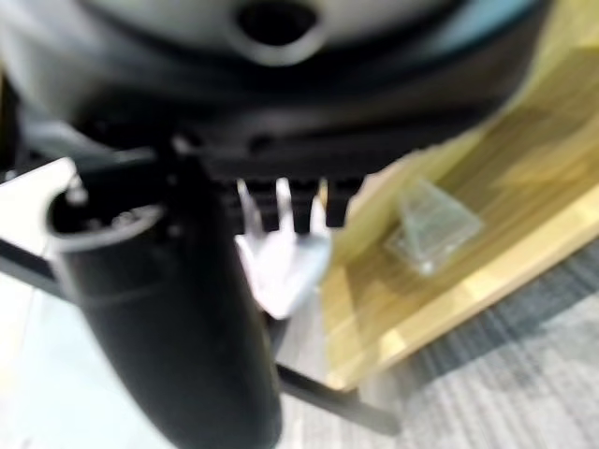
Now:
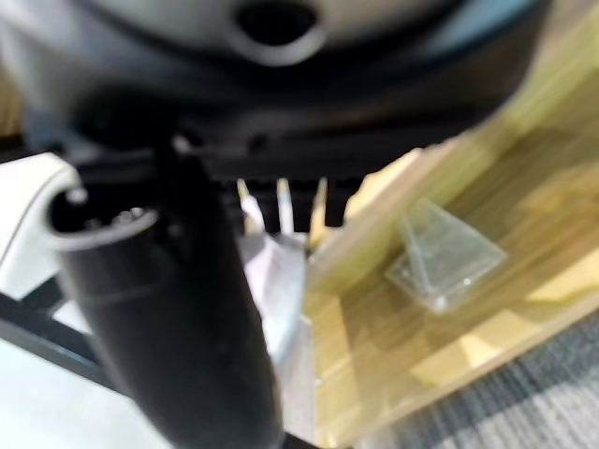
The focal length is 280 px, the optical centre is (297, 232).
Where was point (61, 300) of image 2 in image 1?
hidden
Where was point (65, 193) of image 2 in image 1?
on the gripper
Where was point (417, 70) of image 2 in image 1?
on the gripper
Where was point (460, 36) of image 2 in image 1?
on the gripper
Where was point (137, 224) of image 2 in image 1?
on the gripper
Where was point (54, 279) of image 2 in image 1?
hidden
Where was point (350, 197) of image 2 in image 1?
on the gripper
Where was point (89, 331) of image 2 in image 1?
on the gripper
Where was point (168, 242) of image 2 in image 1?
on the gripper
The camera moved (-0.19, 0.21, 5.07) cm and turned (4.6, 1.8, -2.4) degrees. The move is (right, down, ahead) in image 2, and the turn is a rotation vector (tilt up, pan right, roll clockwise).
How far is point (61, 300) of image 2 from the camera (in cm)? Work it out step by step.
Same point in image 1: hidden, so can't triangulate
Depth by eye ≈ 24.2 cm
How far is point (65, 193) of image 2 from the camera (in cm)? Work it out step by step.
Same point in image 1: it moves with the camera, so can't triangulate
Depth by eye ≈ 5.6 cm
